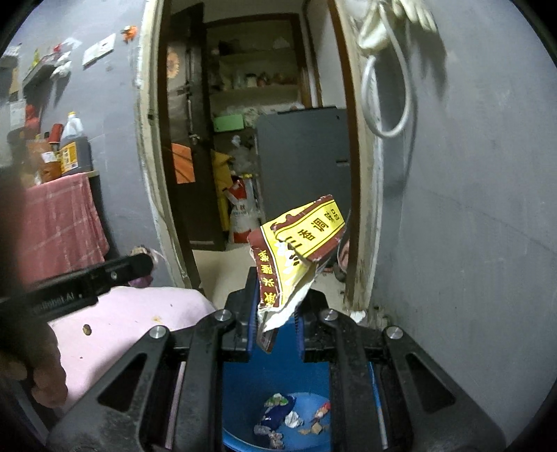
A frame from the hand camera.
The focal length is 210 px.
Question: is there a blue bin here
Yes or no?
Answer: yes

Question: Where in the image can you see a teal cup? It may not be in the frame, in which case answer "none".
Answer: none

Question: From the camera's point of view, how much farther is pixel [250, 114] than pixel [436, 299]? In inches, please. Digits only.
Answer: 47.4

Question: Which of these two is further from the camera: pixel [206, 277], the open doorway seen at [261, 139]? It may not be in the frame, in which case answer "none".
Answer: pixel [206, 277]

